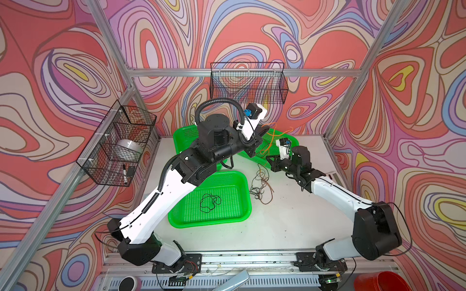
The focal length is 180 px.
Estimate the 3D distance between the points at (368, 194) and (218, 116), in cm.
91.2
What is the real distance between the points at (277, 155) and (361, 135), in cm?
52.3
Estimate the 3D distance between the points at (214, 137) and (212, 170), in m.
0.09
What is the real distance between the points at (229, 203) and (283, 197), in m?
0.28
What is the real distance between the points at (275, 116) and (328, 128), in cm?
39.9
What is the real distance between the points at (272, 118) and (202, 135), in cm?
87.9
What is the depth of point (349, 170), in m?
1.04
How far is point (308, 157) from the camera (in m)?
0.66
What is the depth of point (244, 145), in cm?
48.3
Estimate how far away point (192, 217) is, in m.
0.87
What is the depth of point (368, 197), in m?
0.89
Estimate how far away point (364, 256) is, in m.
0.46
